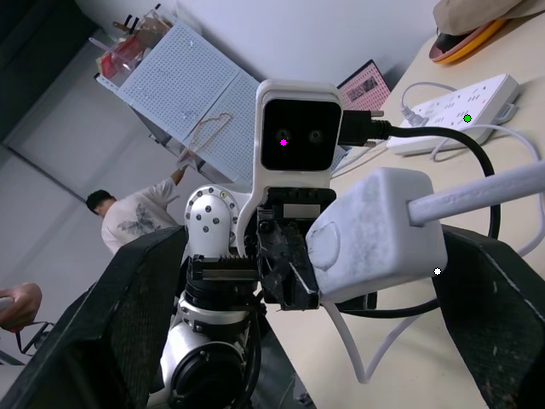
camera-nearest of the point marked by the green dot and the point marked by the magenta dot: point marked by the magenta dot
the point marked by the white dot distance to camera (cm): 7.2
